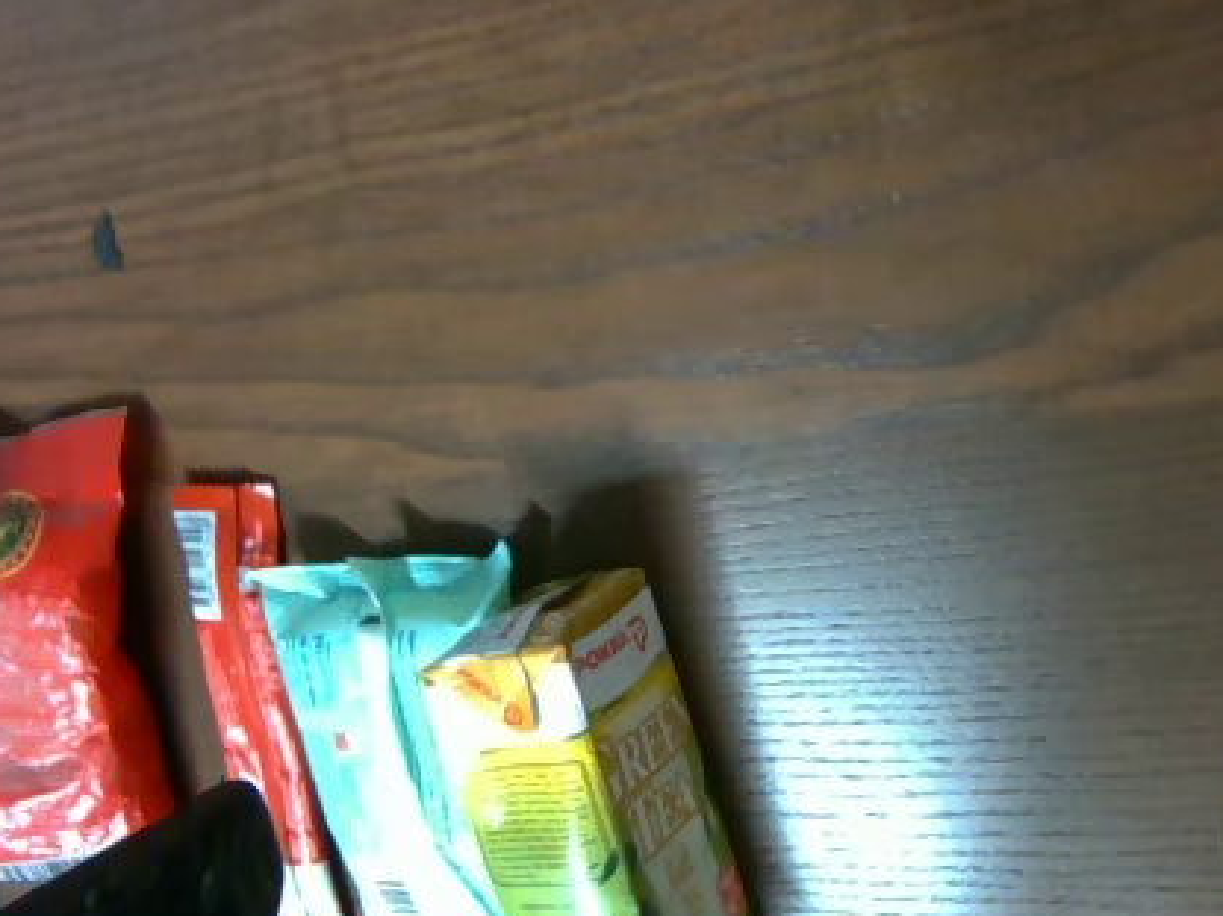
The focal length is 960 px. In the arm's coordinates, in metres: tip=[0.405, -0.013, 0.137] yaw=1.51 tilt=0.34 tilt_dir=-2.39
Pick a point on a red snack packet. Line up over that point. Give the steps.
Red snack packet: at (225, 516)
Where the gripper would land: (885, 525)
Offset right in the image ≈ -0.192 m
Offset up in the image ≈ -0.009 m
Image right, in the arm's axes = (cos(yaw), sin(yaw)) = (cos(1.51), sin(1.51)) = (0.061, 0.998)
Image up, in the arm's axes = (-sin(yaw), cos(yaw)) = (-0.998, 0.061)
Move = offset right × image right + offset up × image up = -0.192 × (0.061, 0.998) + (-0.009) × (-0.998, 0.061) = (-0.003, -0.192) m
Target = tip + move = (0.405, -0.013) + (-0.003, -0.192) = (0.402, -0.205) m
Length of the move = √((-0.003)² + (-0.192)²) = 0.192 m
Lined up before the move (within 0.02 m)? 0.192 ≥ 0.02, so no
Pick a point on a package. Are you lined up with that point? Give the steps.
Package: at (552, 693)
Where the gripper would land: (885, 525)
Offset right in the image ≈ -0.065 m
Offset up in the image ≈ -0.030 m
Image right, in the arm's axes = (cos(yaw), sin(yaw)) = (cos(1.51), sin(1.51)) = (0.061, 0.998)
Image up, in the arm's axes = (-sin(yaw), cos(yaw)) = (-0.998, 0.061)
Move = offset right × image right + offset up × image up = -0.065 × (0.061, 0.998) + (-0.030) × (-0.998, 0.061) = (0.026, -0.067) m
Target = tip + move = (0.405, -0.013) + (0.026, -0.067) = (0.431, -0.080) m
Length of the move = √(0.026² + (-0.067)²) = 0.072 m
Lined up (within 0.02 m)? 0.072 ≥ 0.02, so no
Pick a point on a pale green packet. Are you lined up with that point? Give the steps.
Pale green packet: at (369, 617)
Where the gripper would land: (885, 525)
Offset right in the image ≈ -0.132 m
Offset up in the image ≈ -0.028 m
Image right, in the arm's axes = (cos(yaw), sin(yaw)) = (cos(1.51), sin(1.51)) = (0.061, 0.998)
Image up, in the arm's axes = (-sin(yaw), cos(yaw)) = (-0.998, 0.061)
Move = offset right × image right + offset up × image up = -0.132 × (0.061, 0.998) + (-0.028) × (-0.998, 0.061) = (0.020, -0.133) m
Target = tip + move = (0.405, -0.013) + (0.020, -0.133) = (0.425, -0.146) m
Length of the move = √(0.020² + (-0.133)²) = 0.134 m
Lined up (within 0.02 m)? 0.134 ≥ 0.02, so no
